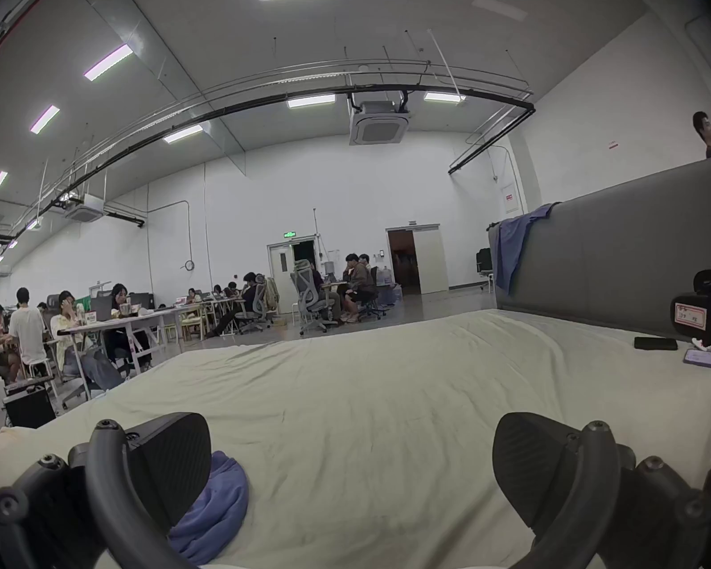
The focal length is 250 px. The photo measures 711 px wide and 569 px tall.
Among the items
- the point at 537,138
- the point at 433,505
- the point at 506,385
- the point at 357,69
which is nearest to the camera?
the point at 433,505

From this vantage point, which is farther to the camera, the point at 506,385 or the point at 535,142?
the point at 535,142

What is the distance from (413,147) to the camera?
7.423 m

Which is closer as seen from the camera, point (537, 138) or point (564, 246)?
point (564, 246)

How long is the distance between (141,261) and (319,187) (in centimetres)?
675.2

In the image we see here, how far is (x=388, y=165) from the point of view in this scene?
24.255 ft

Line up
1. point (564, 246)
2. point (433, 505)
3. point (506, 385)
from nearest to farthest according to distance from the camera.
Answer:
point (433, 505) < point (506, 385) < point (564, 246)

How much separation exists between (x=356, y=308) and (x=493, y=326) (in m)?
3.616

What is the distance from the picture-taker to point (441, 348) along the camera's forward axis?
2.953 ft

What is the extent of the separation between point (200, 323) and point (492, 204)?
29.830 feet

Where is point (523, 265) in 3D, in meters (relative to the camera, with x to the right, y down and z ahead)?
(0.876, -0.100, 1.140)

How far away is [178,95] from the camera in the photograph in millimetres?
3449

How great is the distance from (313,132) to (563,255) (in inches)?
310.78

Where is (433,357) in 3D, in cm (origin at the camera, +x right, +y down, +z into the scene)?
(26.9, 25.0, 82.0)

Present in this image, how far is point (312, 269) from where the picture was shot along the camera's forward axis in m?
4.096

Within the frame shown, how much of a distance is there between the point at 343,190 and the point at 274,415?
7470 millimetres

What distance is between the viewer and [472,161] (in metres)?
7.534

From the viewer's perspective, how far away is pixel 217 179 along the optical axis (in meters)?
7.049

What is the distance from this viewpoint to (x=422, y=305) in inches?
221.61

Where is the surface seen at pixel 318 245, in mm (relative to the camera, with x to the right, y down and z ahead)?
(-1061, -1152, 7290)

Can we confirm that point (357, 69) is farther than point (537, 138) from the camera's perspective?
No

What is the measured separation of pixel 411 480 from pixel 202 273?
8341 mm

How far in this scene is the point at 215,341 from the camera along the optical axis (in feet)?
13.951
